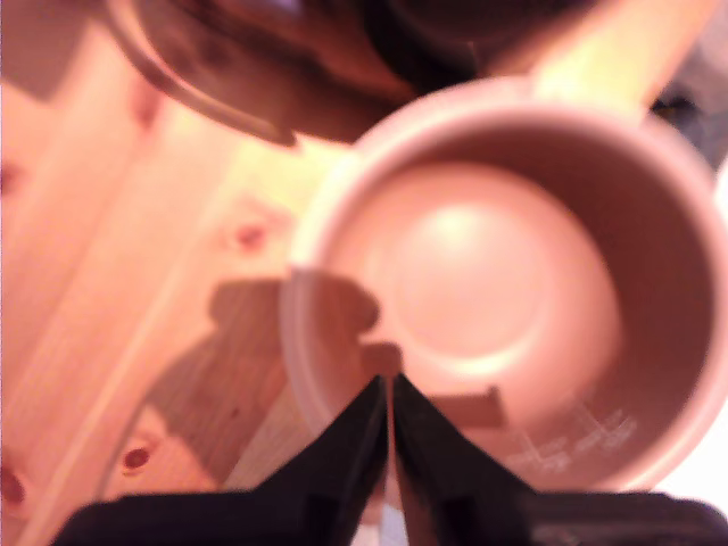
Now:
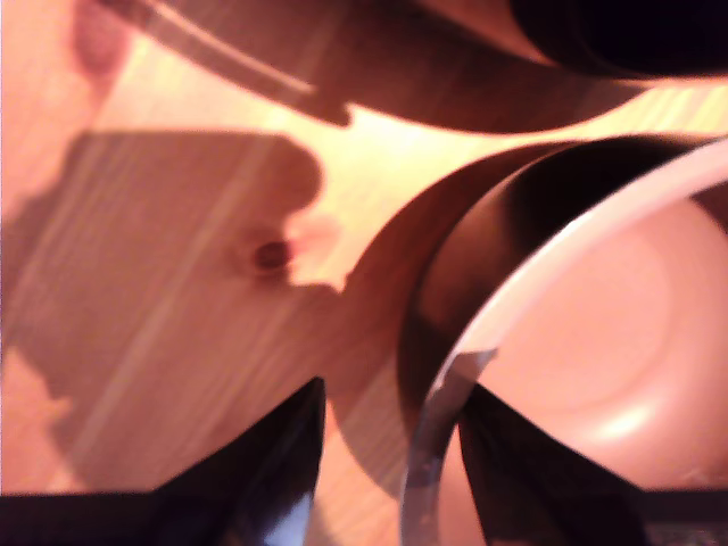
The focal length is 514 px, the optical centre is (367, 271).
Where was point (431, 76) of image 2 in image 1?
[348, 119]
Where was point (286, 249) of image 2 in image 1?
[260, 232]
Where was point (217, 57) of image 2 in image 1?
[218, 113]
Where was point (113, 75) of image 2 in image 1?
[157, 125]
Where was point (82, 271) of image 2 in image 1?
[131, 247]
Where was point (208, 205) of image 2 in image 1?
[210, 203]
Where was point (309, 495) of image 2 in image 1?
on the gripper
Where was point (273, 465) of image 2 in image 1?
on the gripper
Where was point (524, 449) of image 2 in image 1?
on the gripper
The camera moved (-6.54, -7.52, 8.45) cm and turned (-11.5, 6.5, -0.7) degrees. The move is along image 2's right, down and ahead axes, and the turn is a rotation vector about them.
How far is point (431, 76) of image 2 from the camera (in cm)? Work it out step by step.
Same point in image 1: (348, 119)
Lens distortion: small
Without the rotation = (348, 119) rotated by (11.5, -6.5, 0.7) degrees = (287, -5)
Disparity in x = 287 - 431 = -144 px
Pixels from centre = 287 - 367 = -80 px
Depth = (focal length × move right - pixels from centre × move ahead) / disparity = (514 × (-6.54) - (-80) × 8.45) / (-144) = (-3361.56 - (-676)) / (-144) = -2685.56 / (-144) = 18.6 cm
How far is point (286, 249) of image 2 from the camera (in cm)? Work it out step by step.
Same point in image 1: (260, 232)
Lens distortion: small
Without the rotation = (260, 232) rotated by (11.5, -6.5, 0.7) degrees = (193, 120)
Disparity in y = 120 - 249 = -129 px
Pixels from centre = 120 - 271 = -151 px
Depth = (focal length × move down - pixels from centre × move ahead) / disparity = (514 × (-7.52) - (-151) × 8.45) / (-129) = (-3865.28 - (-1275.95)) / (-129) = -2589.33 / (-129) = 20.1 cm
